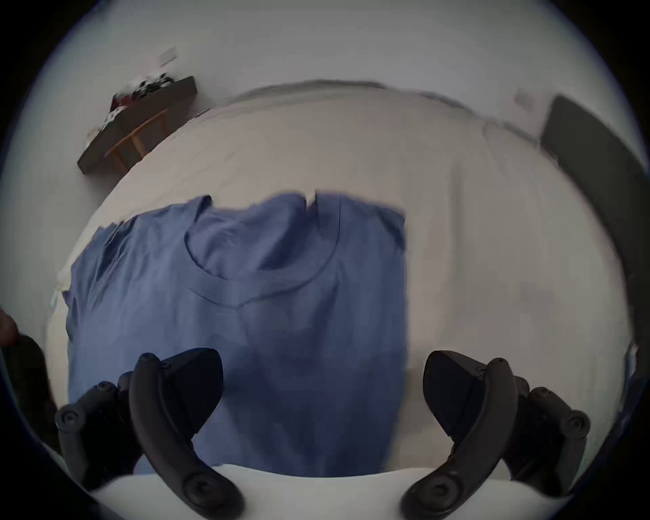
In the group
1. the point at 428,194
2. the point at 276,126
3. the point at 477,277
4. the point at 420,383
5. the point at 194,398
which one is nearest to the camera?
the point at 194,398

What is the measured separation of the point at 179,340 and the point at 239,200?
0.15 meters

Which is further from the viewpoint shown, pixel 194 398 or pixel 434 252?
pixel 434 252

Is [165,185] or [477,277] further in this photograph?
[165,185]

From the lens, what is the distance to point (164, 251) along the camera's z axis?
150mm

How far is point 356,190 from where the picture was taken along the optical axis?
185 mm

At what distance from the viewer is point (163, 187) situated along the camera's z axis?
0.785 ft

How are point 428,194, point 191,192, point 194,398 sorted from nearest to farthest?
point 194,398
point 428,194
point 191,192

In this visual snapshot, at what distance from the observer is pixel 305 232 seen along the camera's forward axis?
0.15 m

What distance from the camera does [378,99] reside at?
18.06 inches

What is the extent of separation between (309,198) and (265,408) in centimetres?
17.4

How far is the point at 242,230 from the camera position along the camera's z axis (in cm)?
14.6

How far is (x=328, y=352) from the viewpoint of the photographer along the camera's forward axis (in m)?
0.10

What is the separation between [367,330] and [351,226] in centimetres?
8.1

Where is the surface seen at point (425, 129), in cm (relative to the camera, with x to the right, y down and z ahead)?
(20.7, -27.1, 30.2)

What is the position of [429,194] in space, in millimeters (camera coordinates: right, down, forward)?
(112, -71, 180)

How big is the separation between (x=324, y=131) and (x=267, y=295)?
29.3cm

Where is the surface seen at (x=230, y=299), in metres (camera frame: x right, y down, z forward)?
(-0.066, 0.027, 0.121)

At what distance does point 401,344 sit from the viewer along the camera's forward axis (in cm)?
10.4

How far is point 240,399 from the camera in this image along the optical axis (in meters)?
0.09

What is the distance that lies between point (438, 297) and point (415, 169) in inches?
6.71

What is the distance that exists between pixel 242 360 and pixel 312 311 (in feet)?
0.18

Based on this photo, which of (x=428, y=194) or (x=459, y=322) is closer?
(x=459, y=322)
